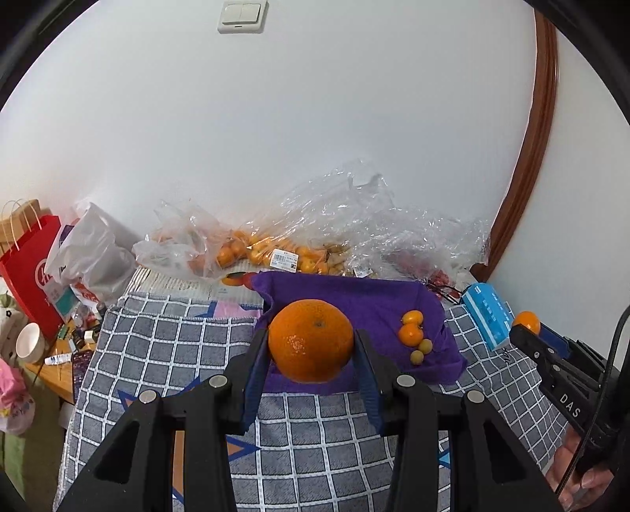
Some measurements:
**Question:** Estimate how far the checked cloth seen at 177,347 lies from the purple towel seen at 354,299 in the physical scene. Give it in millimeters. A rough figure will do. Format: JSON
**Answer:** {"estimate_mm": 328}

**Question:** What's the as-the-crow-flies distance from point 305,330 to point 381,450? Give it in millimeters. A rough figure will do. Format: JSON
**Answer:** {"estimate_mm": 272}

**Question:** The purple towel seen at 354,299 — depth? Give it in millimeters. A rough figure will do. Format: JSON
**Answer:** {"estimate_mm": 462}

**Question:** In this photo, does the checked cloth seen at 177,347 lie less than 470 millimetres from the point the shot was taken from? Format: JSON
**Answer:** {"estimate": true}

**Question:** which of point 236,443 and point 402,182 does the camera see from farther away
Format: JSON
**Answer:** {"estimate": "point 402,182"}

